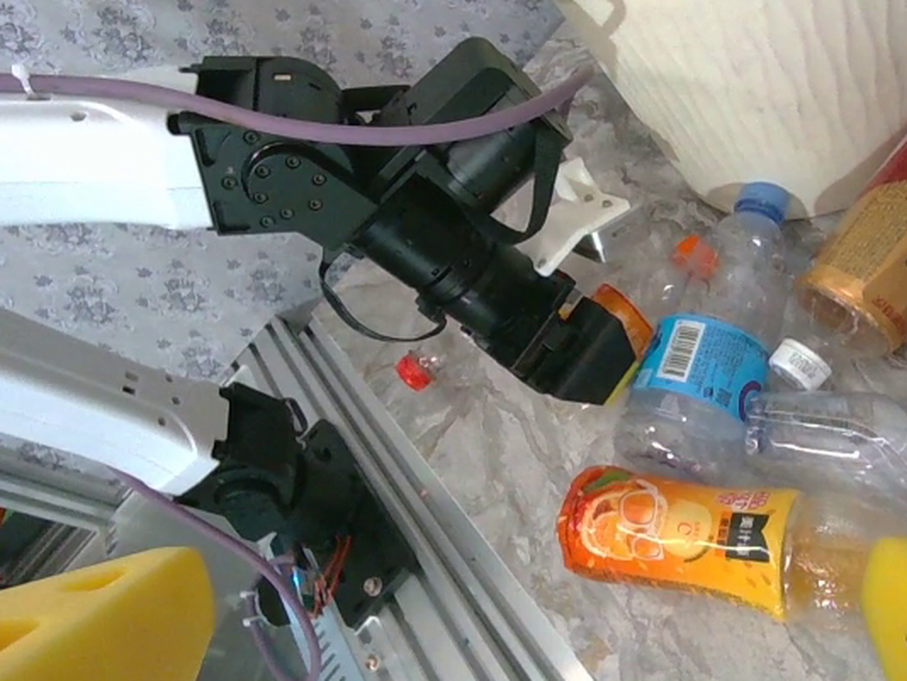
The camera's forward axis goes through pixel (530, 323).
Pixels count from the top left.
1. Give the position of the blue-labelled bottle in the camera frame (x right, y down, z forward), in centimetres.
9.2, 2.2, 36.3
